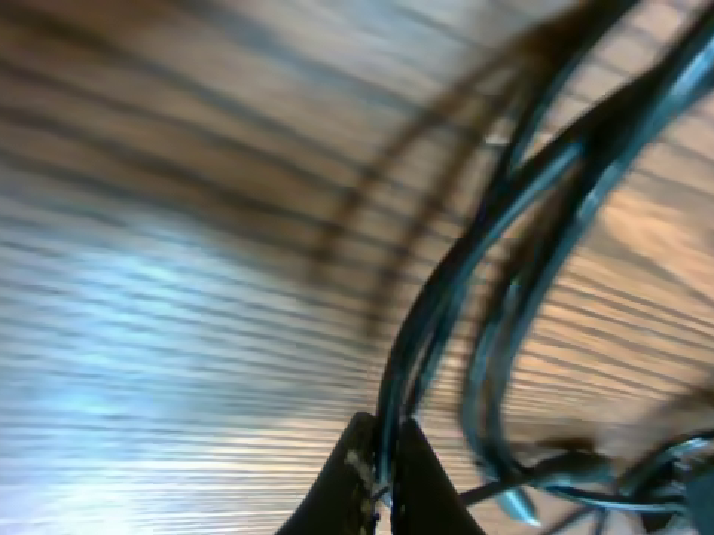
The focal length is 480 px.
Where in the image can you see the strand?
(427, 335)

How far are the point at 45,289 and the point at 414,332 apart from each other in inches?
2.48

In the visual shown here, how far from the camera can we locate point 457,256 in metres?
0.090

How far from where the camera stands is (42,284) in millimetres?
77

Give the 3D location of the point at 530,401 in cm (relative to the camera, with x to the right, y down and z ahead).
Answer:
(5.1, 4.0, 13.8)

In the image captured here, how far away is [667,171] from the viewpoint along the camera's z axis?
0.304 ft

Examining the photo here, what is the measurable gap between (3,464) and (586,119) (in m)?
0.129

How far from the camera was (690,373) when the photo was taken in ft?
0.505

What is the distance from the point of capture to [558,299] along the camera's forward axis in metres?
0.110

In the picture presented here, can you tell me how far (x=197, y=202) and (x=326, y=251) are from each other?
23 millimetres

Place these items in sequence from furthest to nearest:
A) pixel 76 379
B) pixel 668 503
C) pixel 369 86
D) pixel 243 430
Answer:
pixel 668 503 → pixel 243 430 → pixel 76 379 → pixel 369 86

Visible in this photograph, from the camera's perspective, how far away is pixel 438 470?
2.72 inches

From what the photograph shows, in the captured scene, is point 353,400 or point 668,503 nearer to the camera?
point 353,400

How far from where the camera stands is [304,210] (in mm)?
79

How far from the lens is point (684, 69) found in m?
0.075

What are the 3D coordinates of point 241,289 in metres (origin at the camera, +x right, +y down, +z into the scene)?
(-0.020, 0.004, 0.087)

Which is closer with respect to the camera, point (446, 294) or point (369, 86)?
point (369, 86)

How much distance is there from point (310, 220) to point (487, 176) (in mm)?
32
